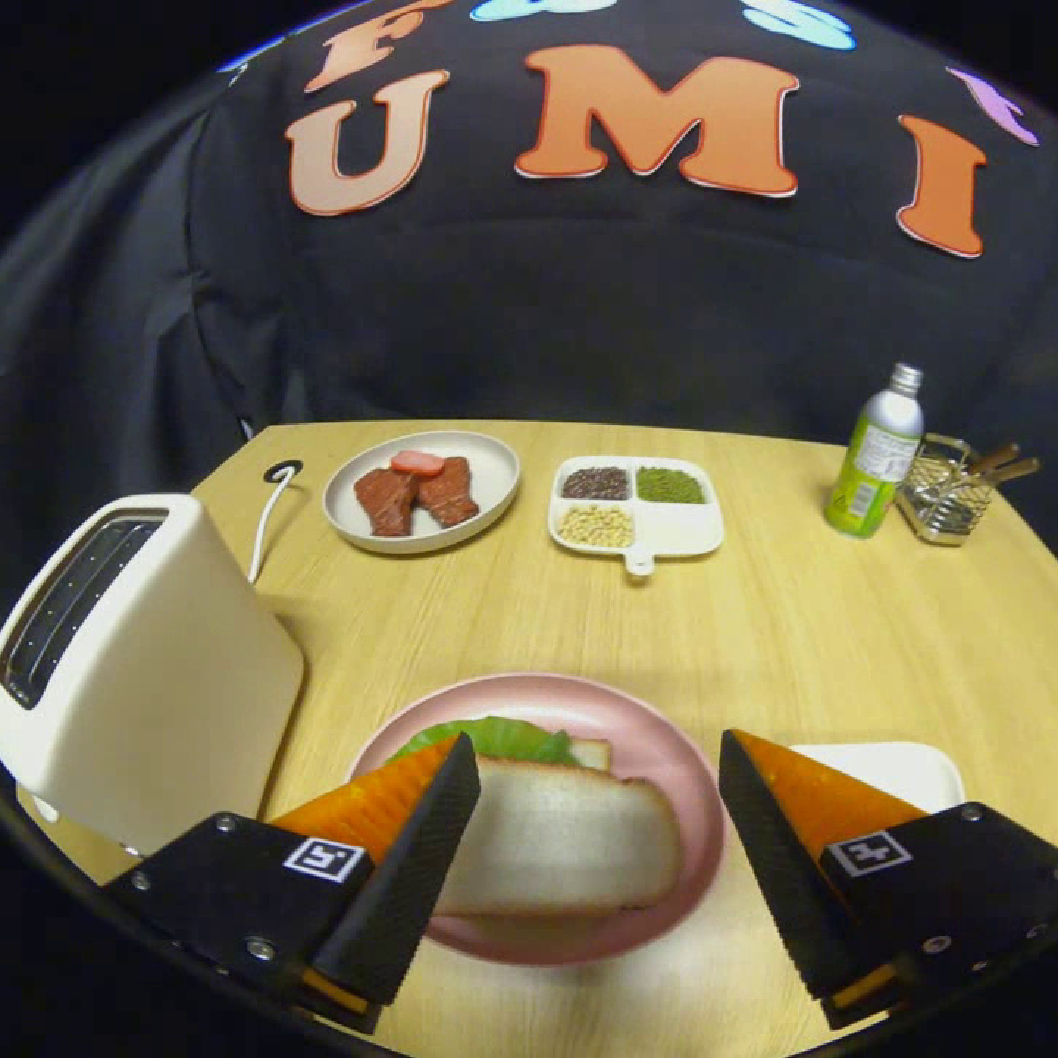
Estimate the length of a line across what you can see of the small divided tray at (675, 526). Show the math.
True size ≈ 16.3 cm
Edges: (548, 516), (722, 516)
Size in the image = 722 - 548 = 174 px
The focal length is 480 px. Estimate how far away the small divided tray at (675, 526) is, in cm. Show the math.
Distance = focal length · true size / size in the image = 480 · 16.3 / 174 = 45.0 cm
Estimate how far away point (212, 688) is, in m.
0.17
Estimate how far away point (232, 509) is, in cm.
44.6
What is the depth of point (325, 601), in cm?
34.9
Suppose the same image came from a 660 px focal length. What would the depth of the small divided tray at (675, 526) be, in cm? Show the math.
Distance = focal length · true size / size in the image = 660 · 16.3 / 174 = 61.8 cm
